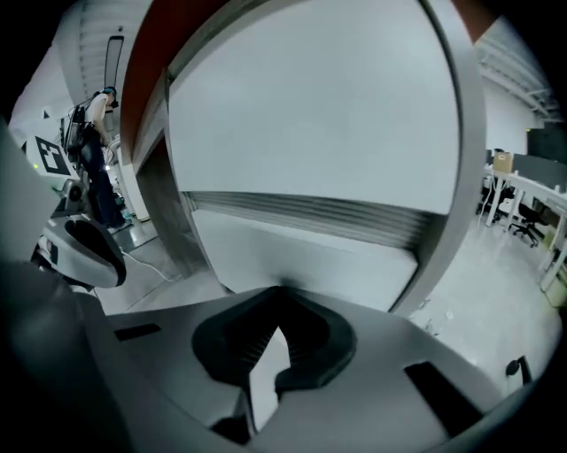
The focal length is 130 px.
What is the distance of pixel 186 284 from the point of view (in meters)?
0.658

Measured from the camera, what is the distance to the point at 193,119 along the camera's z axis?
0.087 m

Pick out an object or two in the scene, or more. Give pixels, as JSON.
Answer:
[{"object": "drawer", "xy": [306, 256]}]

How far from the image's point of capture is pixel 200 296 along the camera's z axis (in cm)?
59.9

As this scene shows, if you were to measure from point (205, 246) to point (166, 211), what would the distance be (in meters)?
0.634

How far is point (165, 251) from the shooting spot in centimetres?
64.3

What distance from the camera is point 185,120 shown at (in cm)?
9.2

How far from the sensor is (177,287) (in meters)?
0.636

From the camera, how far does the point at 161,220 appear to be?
20.99 inches

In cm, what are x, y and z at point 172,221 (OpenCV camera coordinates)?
(-57.7, -1.4, 58.3)

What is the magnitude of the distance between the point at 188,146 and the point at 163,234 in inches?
28.38

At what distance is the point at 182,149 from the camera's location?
91mm

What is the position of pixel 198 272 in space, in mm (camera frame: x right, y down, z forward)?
(-533, 312, 744)

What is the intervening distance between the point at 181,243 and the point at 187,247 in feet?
0.153
